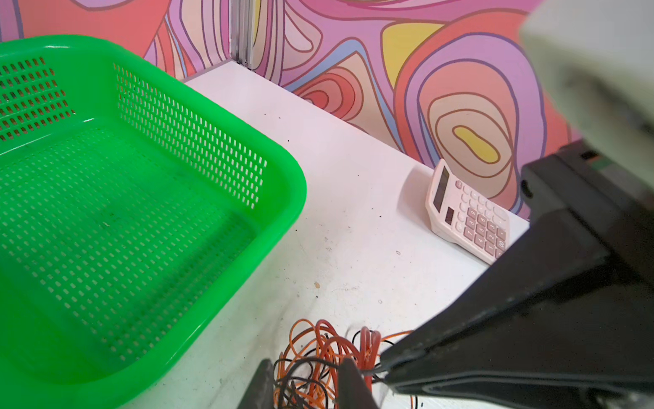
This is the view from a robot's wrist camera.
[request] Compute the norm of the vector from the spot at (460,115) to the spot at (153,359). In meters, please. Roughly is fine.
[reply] A string stretched from the spot at (460,115) to the spot at (153,359) would measure 0.55 meters.
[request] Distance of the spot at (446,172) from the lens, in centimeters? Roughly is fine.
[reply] The camera sees the spot at (446,172) at a depth of 47 centimeters.
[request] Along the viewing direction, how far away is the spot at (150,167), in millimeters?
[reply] The depth of the spot at (150,167) is 356 millimeters.
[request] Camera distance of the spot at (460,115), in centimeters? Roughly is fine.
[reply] In camera coordinates, the spot at (460,115) has a depth of 52 centimeters.
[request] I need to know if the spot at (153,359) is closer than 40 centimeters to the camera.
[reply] Yes.
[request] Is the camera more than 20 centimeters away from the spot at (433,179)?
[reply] Yes.
